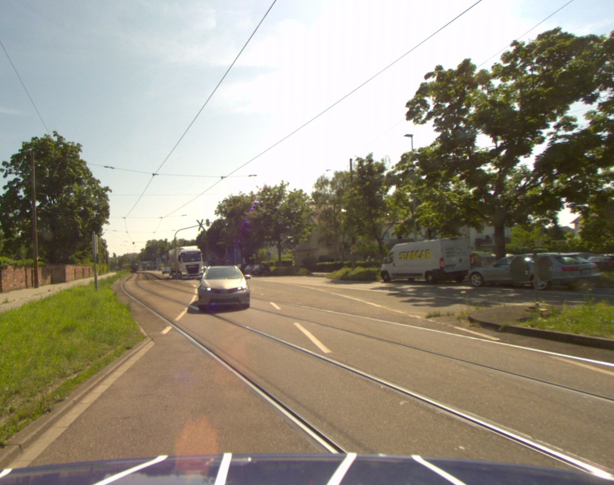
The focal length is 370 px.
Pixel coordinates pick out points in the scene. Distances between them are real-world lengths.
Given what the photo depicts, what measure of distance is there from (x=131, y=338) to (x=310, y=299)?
9031 mm

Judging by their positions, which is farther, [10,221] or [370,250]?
[370,250]

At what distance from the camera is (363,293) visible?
58.0 ft

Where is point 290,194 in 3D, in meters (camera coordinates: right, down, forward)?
(-2.57, -6.16, 48.65)

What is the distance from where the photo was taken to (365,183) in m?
30.8

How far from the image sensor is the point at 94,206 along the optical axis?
37398 mm

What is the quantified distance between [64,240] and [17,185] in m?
9.89

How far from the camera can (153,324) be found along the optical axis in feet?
32.7

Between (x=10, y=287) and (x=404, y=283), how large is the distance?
26.5 m

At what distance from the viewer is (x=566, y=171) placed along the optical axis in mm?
20550

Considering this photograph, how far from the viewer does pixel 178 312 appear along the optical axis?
12455 millimetres

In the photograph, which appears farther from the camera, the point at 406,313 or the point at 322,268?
the point at 322,268

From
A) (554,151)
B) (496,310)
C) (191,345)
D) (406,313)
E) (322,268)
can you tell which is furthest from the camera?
(322,268)

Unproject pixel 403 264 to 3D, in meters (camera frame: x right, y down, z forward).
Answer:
(5.55, 1.41, 24.35)

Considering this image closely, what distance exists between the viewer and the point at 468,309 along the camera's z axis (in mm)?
11794

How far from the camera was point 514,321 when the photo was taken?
8.65 meters

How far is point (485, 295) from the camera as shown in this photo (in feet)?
52.1

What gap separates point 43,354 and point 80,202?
112ft

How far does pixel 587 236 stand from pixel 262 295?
119ft

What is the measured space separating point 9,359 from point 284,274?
39.9 meters

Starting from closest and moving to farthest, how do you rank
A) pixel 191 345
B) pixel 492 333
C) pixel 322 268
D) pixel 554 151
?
pixel 191 345 < pixel 492 333 < pixel 554 151 < pixel 322 268

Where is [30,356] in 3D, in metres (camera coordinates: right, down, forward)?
(-4.79, 1.98, 5.41)

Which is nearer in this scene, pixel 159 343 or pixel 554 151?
pixel 159 343
